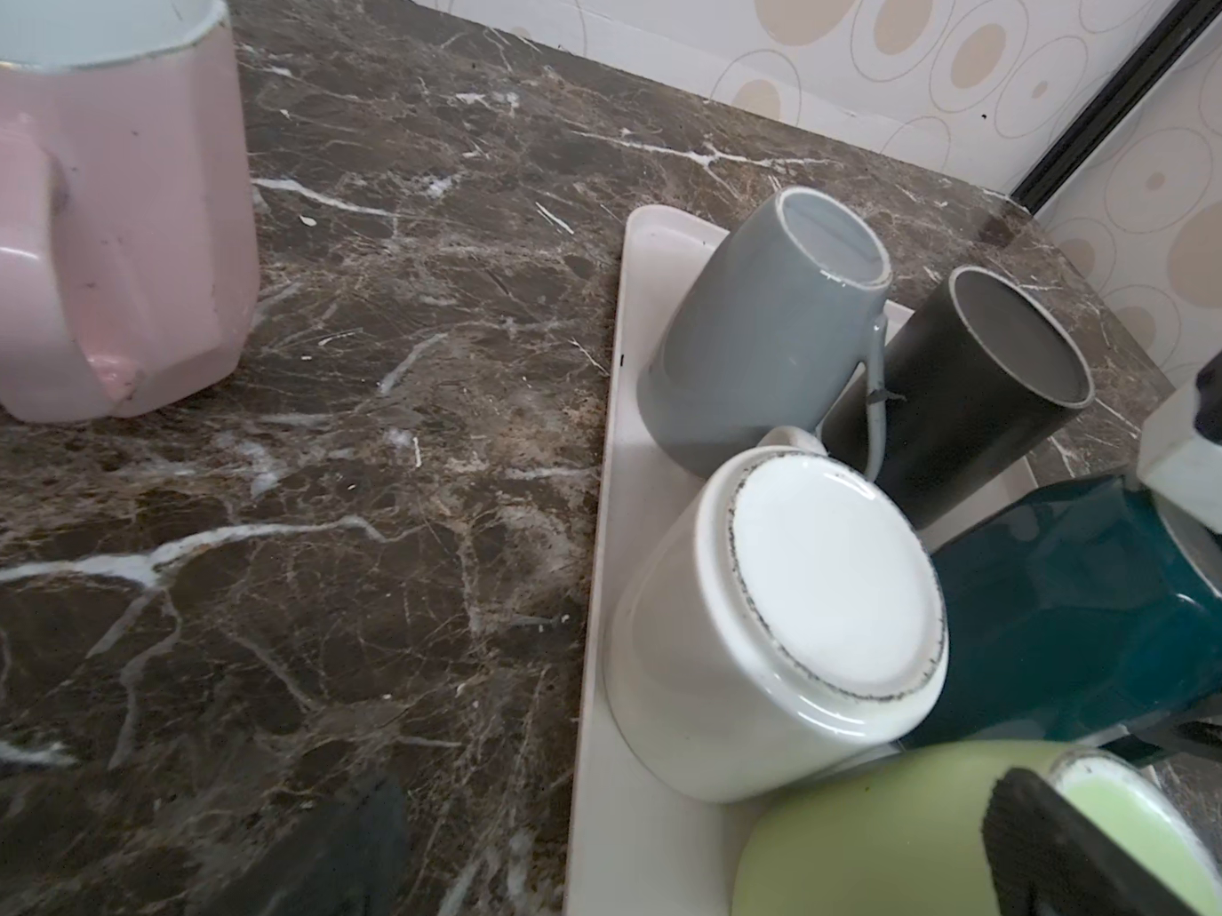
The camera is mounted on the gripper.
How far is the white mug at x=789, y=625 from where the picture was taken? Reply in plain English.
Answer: The white mug at x=789, y=625 appears at a camera distance of 14.6 cm.
